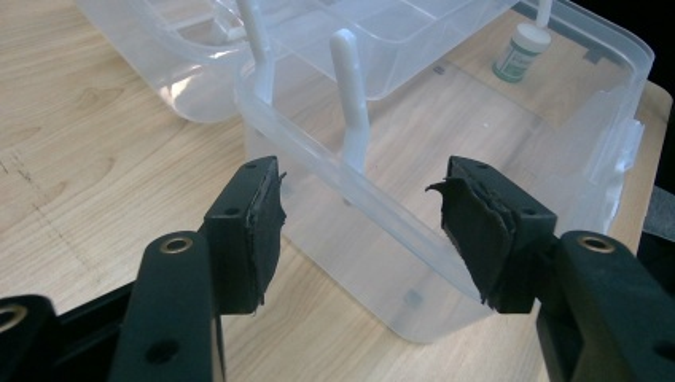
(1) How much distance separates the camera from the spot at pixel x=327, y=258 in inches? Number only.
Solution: 9
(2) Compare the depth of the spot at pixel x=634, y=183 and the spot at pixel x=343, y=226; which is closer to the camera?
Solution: spot at pixel x=343, y=226
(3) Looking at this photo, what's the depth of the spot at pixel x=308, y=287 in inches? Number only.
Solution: 9
